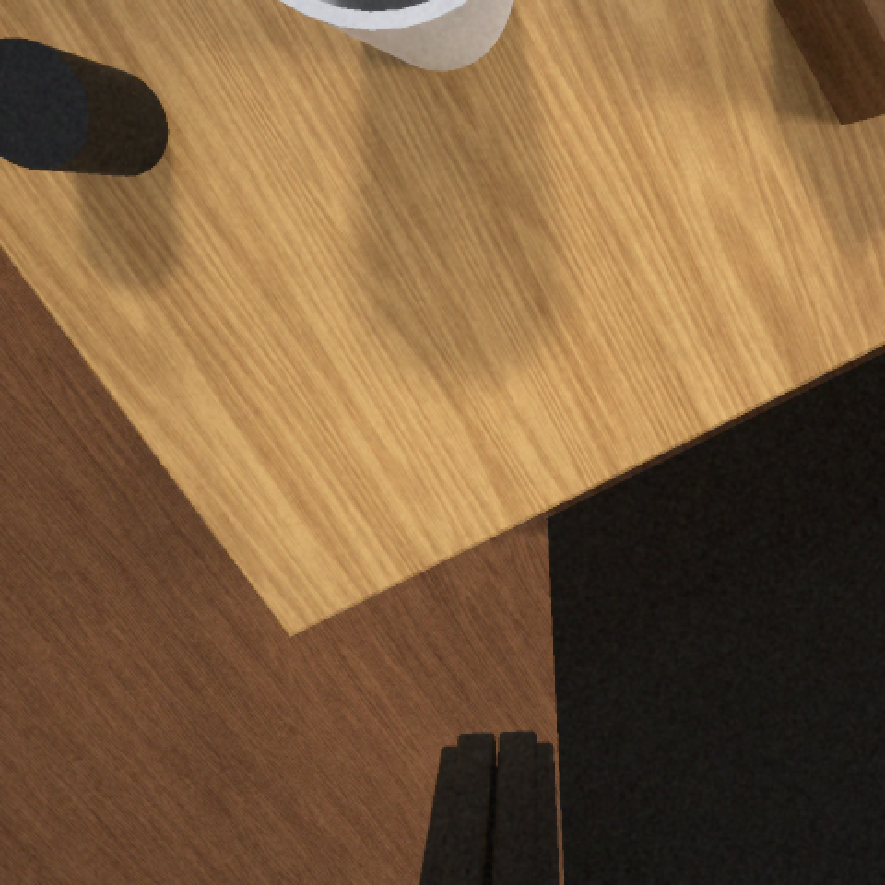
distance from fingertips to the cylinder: 20.0 centimetres
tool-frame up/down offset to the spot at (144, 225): Up 9.1 centimetres
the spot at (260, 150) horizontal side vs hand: Left
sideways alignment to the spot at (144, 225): Left 12.3 centimetres
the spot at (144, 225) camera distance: 24.0 centimetres
